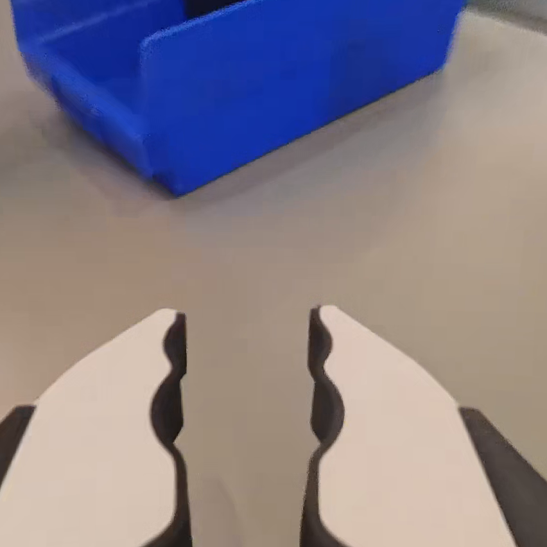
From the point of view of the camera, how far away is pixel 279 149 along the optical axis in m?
0.40

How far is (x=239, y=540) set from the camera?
0.19 m

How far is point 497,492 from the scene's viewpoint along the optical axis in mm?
74

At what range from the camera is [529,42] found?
0.49 m

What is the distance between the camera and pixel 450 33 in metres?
0.45

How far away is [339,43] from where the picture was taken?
0.38 metres

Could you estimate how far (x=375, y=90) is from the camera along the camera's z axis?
1.418 ft
